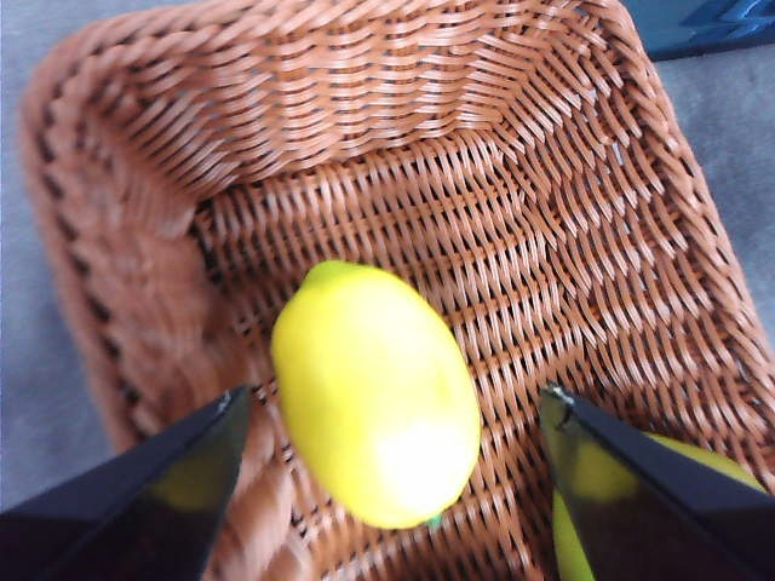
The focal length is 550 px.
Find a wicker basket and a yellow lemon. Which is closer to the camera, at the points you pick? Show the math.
Wicker basket: pixel (509, 182), depth ≈ 23.4 cm
Yellow lemon: pixel (377, 392), depth ≈ 14.8 cm
Comparison: 14.8 < 23.4
Answer: yellow lemon
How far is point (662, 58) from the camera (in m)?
0.279
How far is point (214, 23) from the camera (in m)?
0.153
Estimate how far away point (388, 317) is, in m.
0.156
